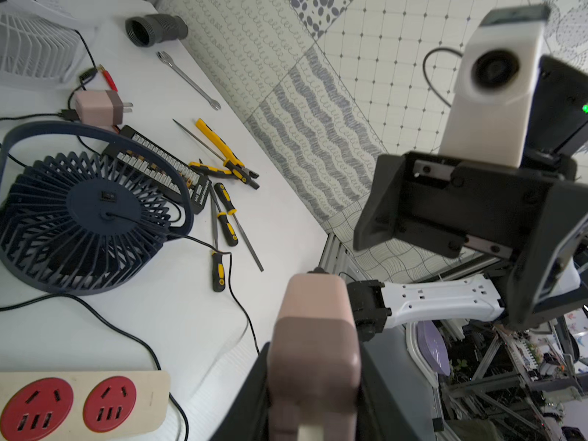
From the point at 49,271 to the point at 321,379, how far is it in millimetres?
286

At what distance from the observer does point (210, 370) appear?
325 mm

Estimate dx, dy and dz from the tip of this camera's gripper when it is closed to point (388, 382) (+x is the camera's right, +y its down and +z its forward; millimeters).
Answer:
(223, 316, 492)

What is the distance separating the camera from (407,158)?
0.20 m

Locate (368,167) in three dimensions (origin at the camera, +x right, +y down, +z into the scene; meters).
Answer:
(0.198, -0.130, 0.636)

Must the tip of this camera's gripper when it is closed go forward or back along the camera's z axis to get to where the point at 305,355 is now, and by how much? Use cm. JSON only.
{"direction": "back", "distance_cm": 2.6}

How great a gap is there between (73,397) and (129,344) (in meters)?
0.07

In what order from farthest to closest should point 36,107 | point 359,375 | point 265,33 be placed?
1. point 265,33
2. point 36,107
3. point 359,375

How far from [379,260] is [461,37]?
1.803 ft

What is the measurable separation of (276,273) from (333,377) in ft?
1.41

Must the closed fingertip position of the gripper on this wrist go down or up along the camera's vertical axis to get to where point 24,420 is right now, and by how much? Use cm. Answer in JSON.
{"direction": "down", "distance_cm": 8.4}

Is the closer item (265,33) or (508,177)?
(508,177)

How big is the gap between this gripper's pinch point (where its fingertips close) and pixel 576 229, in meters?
0.17

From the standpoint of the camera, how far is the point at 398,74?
1.727ft

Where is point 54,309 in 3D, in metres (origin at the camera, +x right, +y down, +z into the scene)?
(-0.224, 0.078, 0.253)

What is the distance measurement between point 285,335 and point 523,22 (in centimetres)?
18.8

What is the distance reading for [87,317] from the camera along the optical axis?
0.27m

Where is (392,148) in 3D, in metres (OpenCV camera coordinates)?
(0.247, -0.168, 0.595)

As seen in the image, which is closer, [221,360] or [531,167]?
[531,167]

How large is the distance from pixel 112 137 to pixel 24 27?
0.470ft

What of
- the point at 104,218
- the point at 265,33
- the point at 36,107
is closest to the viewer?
the point at 104,218

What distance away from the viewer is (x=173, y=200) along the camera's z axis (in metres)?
0.40

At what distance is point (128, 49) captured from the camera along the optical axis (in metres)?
0.49

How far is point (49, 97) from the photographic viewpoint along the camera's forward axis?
34.1 cm

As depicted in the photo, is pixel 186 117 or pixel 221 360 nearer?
pixel 221 360

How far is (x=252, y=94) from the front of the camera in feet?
2.16

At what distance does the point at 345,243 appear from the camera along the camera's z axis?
0.76 m
